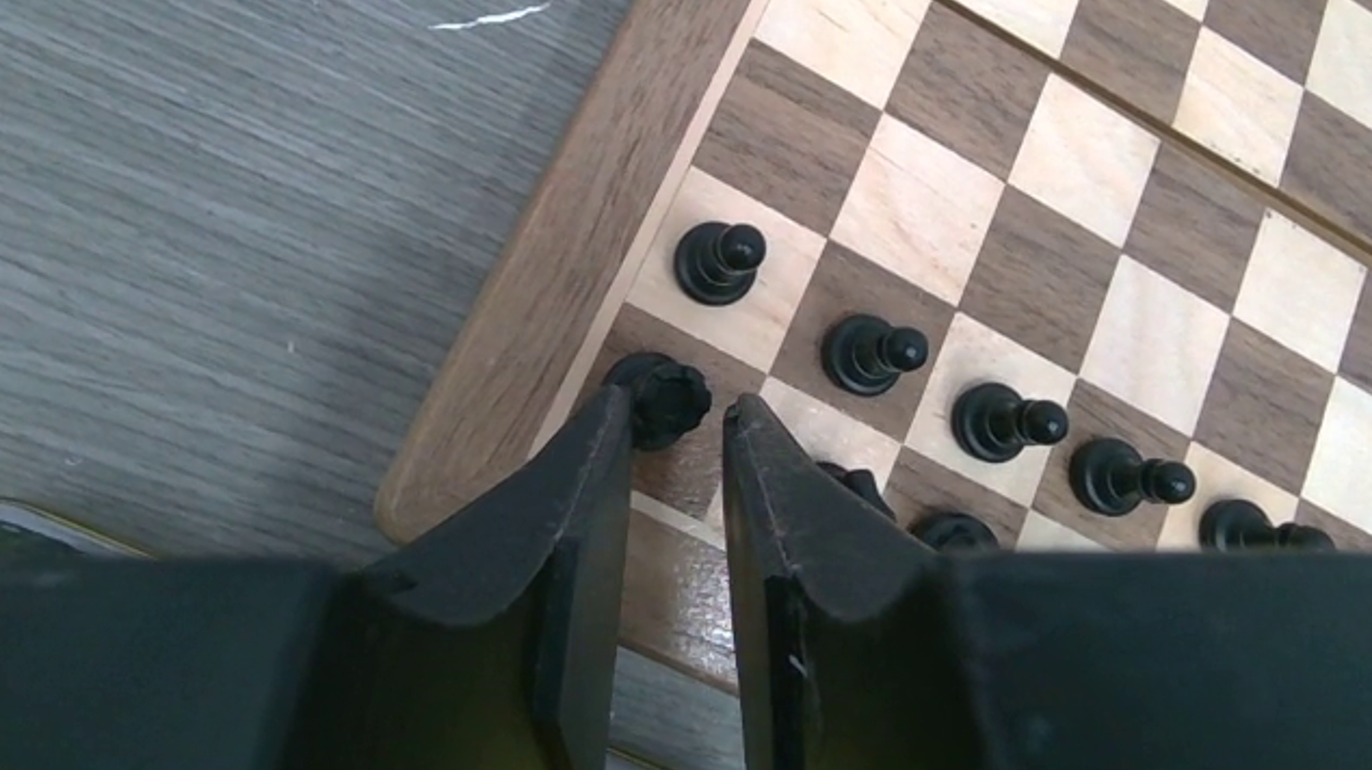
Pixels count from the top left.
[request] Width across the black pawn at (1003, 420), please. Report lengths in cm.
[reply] 1.4
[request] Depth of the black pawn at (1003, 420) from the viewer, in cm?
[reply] 17.8
